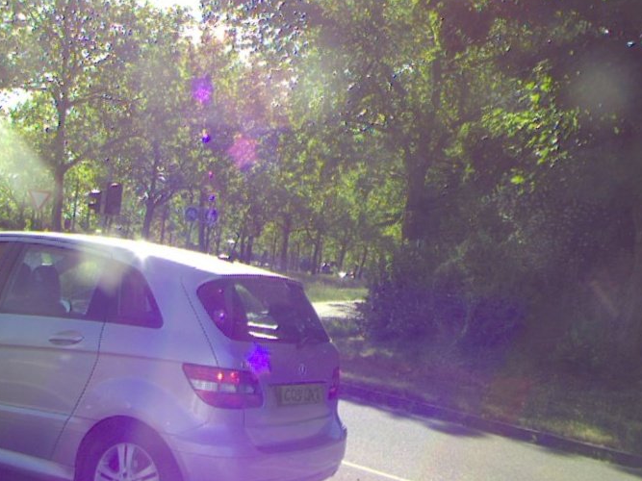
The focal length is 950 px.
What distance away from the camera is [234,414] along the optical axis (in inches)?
192

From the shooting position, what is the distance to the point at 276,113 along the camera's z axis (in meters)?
31.2

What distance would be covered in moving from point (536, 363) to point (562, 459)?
462 centimetres

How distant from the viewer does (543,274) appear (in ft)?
55.0

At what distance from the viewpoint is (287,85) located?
3391cm

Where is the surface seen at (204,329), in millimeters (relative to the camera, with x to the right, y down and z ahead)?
(-623, 455, 4995)

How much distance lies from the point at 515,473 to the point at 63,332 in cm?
551

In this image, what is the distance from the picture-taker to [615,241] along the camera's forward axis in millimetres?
16749

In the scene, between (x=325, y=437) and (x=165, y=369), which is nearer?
(x=165, y=369)

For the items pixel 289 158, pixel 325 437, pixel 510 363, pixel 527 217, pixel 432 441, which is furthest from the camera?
pixel 289 158

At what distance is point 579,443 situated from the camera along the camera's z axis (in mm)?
11305

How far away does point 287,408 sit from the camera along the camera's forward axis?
5300mm

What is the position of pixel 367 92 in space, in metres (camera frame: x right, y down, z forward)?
(1.29, -4.12, 28.06)

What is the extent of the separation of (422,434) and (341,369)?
213 inches

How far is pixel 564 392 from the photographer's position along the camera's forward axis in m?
14.0

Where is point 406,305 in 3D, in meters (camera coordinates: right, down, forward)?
(1.55, 1.16, 17.82)

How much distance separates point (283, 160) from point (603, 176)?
1843 cm

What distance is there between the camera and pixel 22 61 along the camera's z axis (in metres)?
33.0

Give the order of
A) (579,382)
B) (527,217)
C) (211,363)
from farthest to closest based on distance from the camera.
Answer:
(527,217), (579,382), (211,363)

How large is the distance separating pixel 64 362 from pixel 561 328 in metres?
12.0

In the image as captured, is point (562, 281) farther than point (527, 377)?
Yes

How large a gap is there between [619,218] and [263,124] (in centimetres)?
1618
